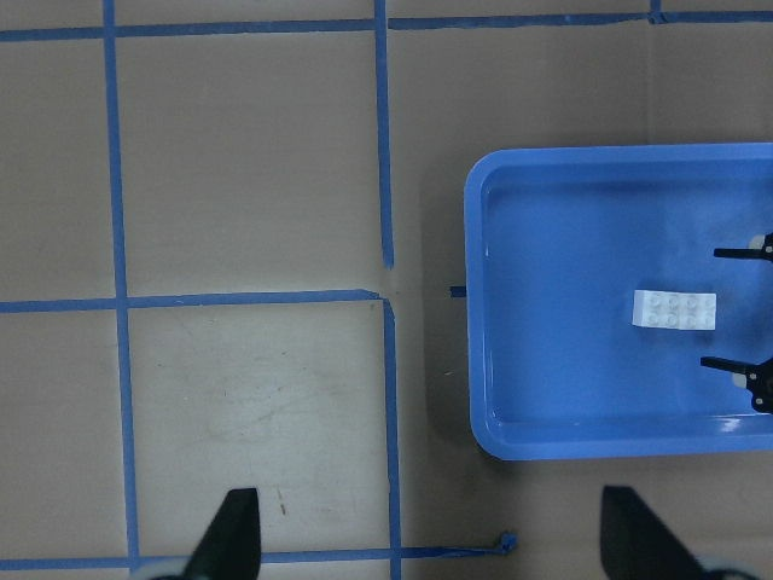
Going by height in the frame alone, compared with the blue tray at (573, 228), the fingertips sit lower.
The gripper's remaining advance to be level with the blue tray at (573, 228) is 35.6 centimeters.
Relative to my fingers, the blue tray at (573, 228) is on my right.
